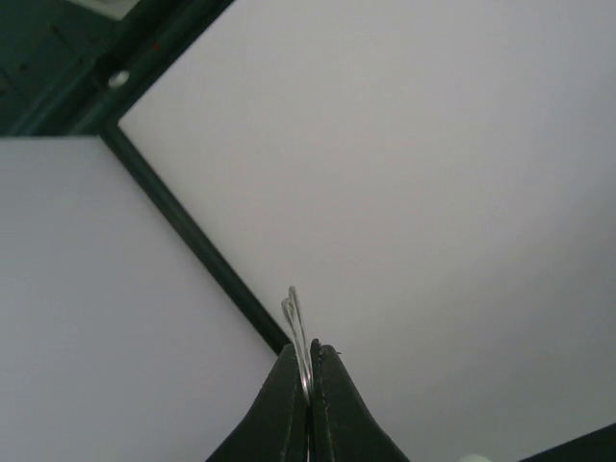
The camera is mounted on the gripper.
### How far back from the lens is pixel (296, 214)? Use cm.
about 64.5 centimetres

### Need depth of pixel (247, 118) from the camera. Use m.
about 0.615 metres

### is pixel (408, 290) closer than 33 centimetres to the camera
no

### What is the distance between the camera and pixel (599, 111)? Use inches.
about 20.8 inches

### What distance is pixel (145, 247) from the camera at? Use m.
about 0.587 metres

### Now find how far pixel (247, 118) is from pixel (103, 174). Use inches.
about 9.8 inches

